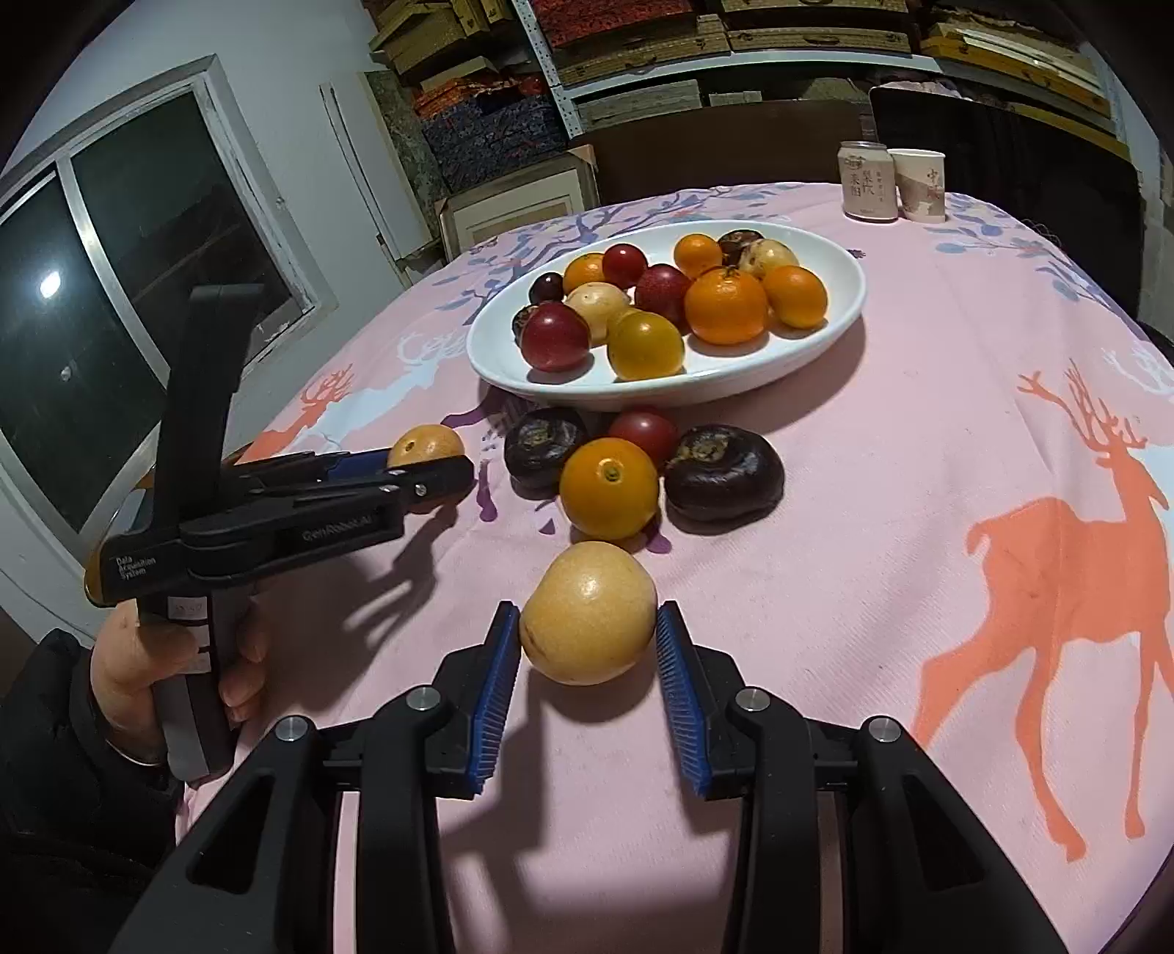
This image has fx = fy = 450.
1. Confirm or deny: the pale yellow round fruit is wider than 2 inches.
no
